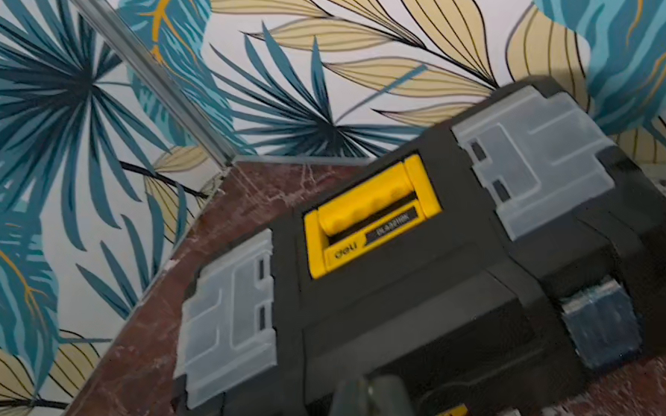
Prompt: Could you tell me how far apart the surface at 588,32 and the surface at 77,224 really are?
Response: Just about 78.4 cm.

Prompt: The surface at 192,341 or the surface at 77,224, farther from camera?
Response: The surface at 77,224 sits farther back.

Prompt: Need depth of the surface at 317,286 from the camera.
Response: 42.6 cm, roughly.

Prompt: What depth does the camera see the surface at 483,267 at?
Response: The camera is 35.7 cm from the surface at 483,267.

